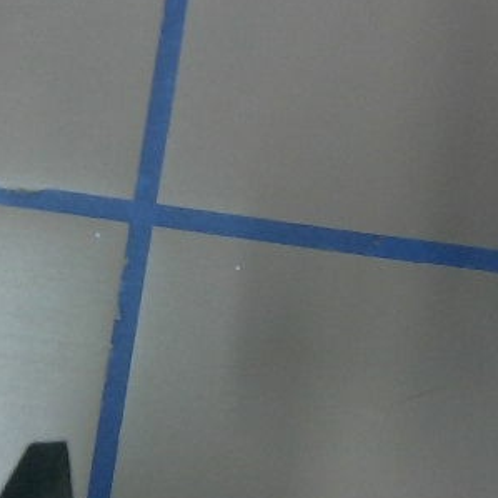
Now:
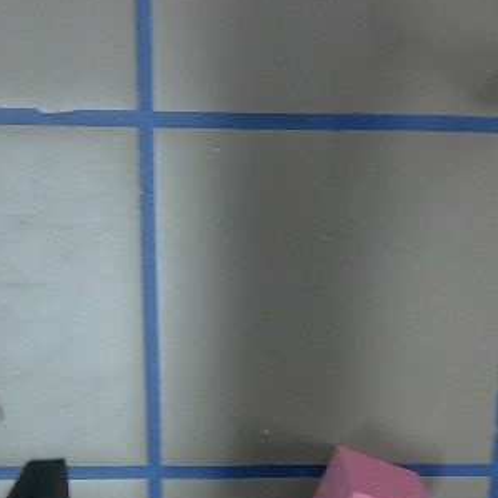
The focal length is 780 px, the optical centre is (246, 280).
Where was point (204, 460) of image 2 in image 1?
out of view
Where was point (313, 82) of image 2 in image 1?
[386, 193]
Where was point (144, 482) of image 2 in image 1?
out of view
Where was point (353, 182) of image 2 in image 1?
[430, 342]
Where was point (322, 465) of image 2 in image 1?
out of view
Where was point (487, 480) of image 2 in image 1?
out of view
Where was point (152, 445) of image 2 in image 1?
out of view
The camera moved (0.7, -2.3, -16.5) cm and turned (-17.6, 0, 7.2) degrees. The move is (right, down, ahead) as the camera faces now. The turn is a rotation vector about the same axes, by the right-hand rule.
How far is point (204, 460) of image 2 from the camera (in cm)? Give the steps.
In image 1: out of view, so can't triangulate
Depth ≈ 53.3 cm
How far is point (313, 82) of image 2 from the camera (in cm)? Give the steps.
In image 1: (386, 193)
Lens distortion: small
With the camera's turn undone = (386, 193) rotated by (17.6, 0, -7.2) degrees = (370, -85)
Parallax in y = -85 − 82 = -167 px
Pixels from centre = -85 − 280 = -365 px
Depth = (focal length × move down − pixels from centre × move ahead) ÷ parallax = (780 × (-2.3) − (-365) × (-16.5)) ÷ (-167) = (-1794 − 6022.5) ÷ (-167) = -7816.5 ÷ (-167) = 46.8 cm
